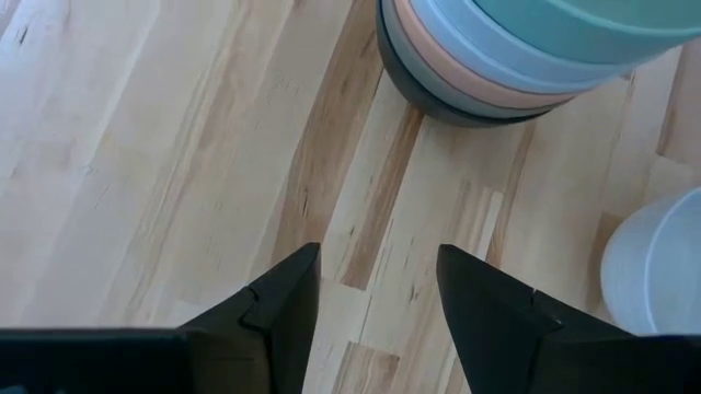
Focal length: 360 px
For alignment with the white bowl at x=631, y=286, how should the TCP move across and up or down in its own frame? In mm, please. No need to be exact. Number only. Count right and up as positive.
184, -85
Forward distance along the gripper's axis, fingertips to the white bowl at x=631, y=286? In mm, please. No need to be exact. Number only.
114
